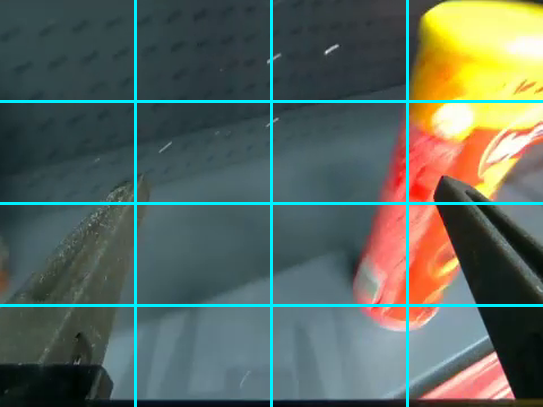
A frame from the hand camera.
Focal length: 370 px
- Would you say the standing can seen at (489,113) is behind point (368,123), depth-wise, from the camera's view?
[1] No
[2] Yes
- 1
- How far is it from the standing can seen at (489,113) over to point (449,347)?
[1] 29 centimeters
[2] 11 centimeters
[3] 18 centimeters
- 3
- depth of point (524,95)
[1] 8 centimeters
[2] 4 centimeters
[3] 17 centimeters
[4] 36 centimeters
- 3
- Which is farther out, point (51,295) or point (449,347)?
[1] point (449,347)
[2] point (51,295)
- 1
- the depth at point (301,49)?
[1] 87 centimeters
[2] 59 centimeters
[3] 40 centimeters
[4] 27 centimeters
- 3
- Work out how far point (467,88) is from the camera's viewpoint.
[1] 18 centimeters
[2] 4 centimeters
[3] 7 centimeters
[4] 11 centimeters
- 1
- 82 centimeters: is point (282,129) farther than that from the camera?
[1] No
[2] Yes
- 1
